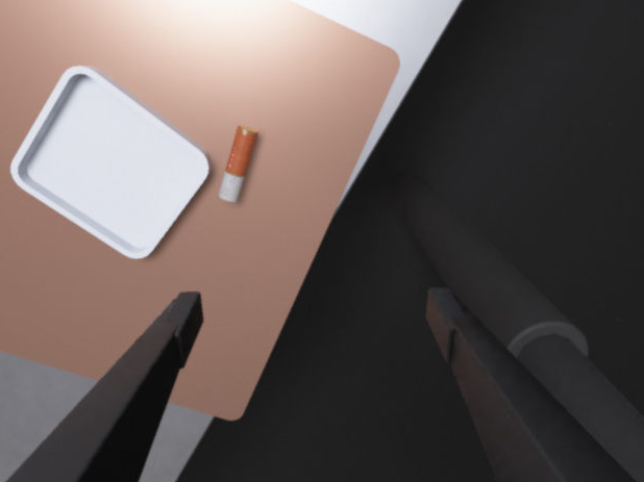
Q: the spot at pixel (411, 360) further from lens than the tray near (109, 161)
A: Yes.
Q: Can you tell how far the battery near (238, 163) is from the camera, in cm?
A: The camera is 39.3 cm from the battery near (238, 163).
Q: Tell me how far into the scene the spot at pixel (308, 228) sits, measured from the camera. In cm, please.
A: The camera is 43.5 cm from the spot at pixel (308, 228).
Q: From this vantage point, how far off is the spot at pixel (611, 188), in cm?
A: The depth is 111.8 cm.
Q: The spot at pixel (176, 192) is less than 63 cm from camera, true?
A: Yes.
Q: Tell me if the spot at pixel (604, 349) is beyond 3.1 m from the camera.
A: No.
